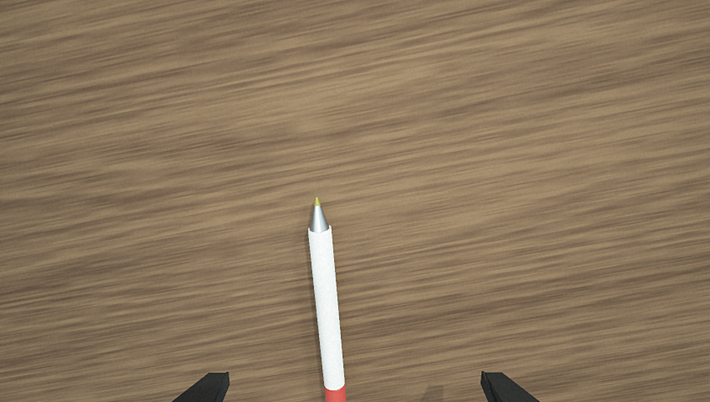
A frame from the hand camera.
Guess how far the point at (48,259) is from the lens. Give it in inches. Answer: 7.4
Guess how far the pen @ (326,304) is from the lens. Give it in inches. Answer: 7.3
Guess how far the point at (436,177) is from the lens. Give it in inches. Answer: 7.0
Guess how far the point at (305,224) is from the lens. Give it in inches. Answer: 7.2
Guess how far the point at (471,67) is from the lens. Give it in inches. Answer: 6.5
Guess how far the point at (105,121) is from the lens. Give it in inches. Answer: 6.7
